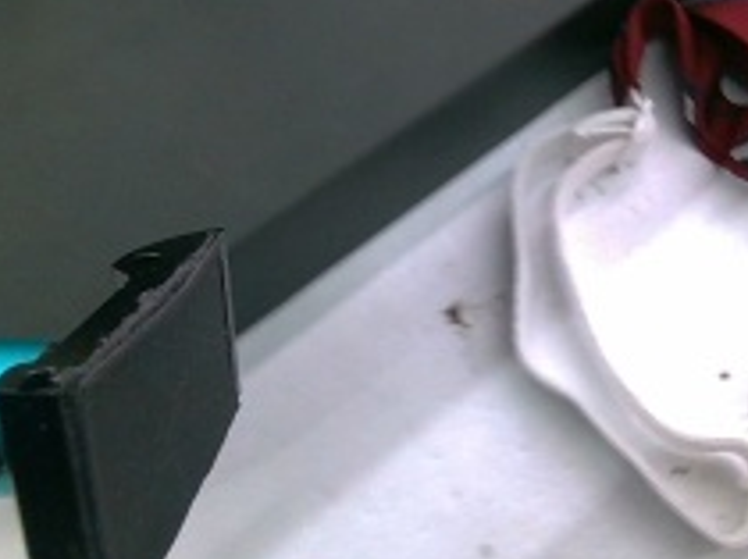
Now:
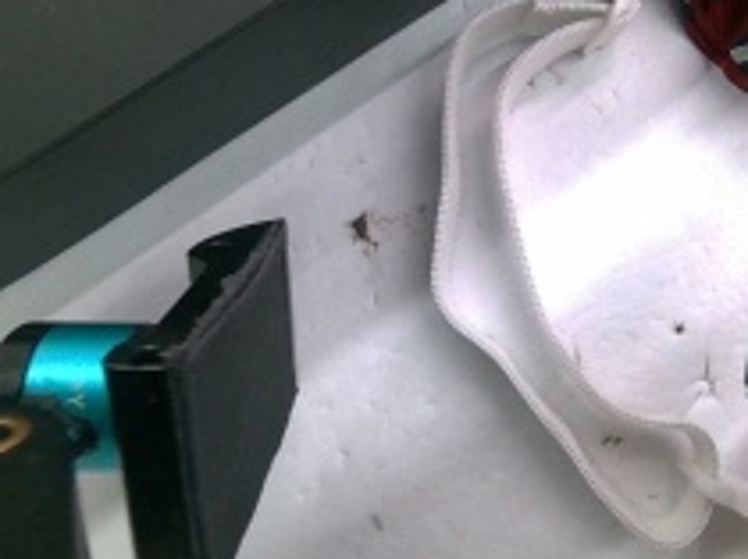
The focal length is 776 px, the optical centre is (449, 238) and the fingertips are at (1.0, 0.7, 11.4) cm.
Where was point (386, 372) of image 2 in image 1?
[483, 426]
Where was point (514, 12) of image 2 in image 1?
[559, 141]
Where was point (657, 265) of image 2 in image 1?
[702, 325]
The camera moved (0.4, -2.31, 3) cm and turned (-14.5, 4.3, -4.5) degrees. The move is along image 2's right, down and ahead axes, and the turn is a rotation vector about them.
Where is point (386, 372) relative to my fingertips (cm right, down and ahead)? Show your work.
Same point in image 1: (483, 426)
Lens distortion: small
Without the rotation = (483, 426) rotated by (14.5, -4.3, 4.5) degrees = (418, 226)
Disparity in y = 226 - 372 = -146 px
Pixels from centre = 226 - 238 = -12 px
Depth = (focal length × move down - pixels from centre × move ahead) / disparity = (776 × (-2.31) - (-12) × 3) / (-146) = (-1792.56 - (-36)) / (-146) = -1756.56 / (-146) = 12.0 cm
Right of the camera = (x - centre x) × depth / focal length = (386 - 449) × 12.0 / 776 = -1.0 cm
Down from the camera = (y - centre y) × depth / focal length = (372 - 238) × 12.0 / 776 = 2.1 cm
Offset = (right, down, depth) - fingertips = (-1.0, 2.1, 12.0) - (1.0, 0.7, 11.4) = (-2.0, 1.4, 0.6) cm
Between the fingers? maybe
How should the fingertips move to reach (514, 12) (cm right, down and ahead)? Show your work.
Same point in image 1: (559, 141)
Lens distortion: small
Without the rotation = (559, 141) rotated by (14.5, -4.3, 4.5) degrees = (521, -60)
Disparity in y = -60 - 12 = -72 px
Pixels from centre = -60 - 238 = -298 px
Depth = (focal length × move down - pixels from centre × move ahead) / disparity = (776 × (-2.31) - (-298) × 3) / (-72) = (-1792.56 - (-894)) / (-72) = -898.56 / (-72) = 12.5 cm
Right of the camera = (x - centre x) × depth / focal length = (514 - 449) × 12.5 / 776 = 1.0 cm
Down from the camera = (y - centre y) × depth / focal length = (12 - 238) × 12.5 / 776 = -3.6 cm
Offset = (right, down, depth) - fingertips = (1.0, -3.6, 12.5) - (1.0, 0.7, 11.4) = (0.0, -4.3, 1.1) cm
Between the fingers? no
